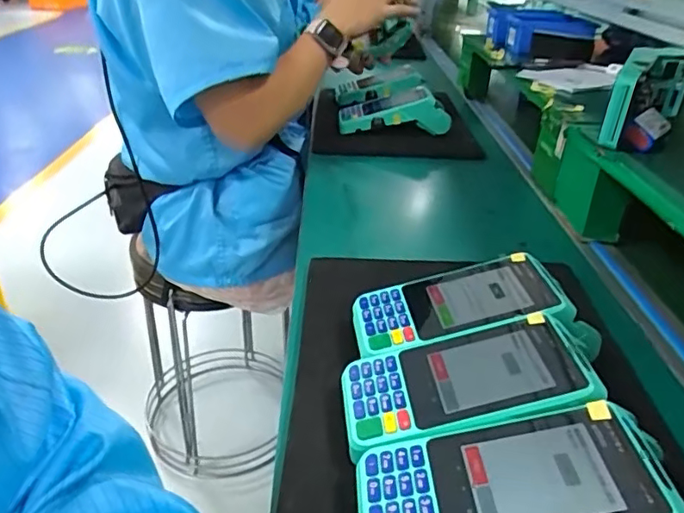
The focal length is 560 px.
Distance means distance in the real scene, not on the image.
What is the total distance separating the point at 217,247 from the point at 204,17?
0.35m

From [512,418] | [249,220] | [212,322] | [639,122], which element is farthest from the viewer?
[212,322]

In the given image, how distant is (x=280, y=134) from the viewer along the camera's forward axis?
3.091 ft

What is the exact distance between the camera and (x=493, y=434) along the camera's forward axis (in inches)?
12.06

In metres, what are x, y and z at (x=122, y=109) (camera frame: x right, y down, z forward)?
(-0.322, -0.215, 0.833)

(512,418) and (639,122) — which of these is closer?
(512,418)

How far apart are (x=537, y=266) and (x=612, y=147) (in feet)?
0.68

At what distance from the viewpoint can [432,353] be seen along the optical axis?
14.71 inches

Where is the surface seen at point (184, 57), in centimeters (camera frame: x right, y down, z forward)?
(-19.1, -24.2, 68.8)

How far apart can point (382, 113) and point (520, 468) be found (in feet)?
2.23

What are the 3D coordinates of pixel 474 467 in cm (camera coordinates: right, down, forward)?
(6.9, 11.0, 29.3)

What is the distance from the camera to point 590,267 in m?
0.56

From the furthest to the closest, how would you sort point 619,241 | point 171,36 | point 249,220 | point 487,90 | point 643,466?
point 487,90
point 249,220
point 171,36
point 619,241
point 643,466

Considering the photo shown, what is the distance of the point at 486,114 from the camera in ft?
3.48

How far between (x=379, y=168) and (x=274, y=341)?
0.81 m

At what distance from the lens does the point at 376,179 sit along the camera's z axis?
0.78 m

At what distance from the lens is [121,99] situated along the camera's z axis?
822mm

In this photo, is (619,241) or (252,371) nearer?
(619,241)

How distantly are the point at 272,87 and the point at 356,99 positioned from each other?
15.9 centimetres

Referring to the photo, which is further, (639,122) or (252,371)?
(252,371)

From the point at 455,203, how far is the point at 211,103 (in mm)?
477

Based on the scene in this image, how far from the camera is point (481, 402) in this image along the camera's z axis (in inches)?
12.82

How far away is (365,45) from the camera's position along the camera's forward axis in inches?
36.64
